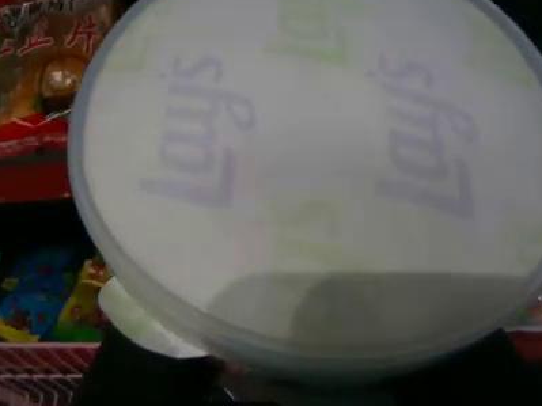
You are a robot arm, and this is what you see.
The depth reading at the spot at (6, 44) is 0.518 m.
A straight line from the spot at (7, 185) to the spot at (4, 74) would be 0.133 m long.
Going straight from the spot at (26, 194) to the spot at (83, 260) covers 0.467 m.
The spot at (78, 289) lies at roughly 0.848 m from the camera.
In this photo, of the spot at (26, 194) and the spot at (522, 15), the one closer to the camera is the spot at (26, 194).
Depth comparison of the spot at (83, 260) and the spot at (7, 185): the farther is the spot at (83, 260).
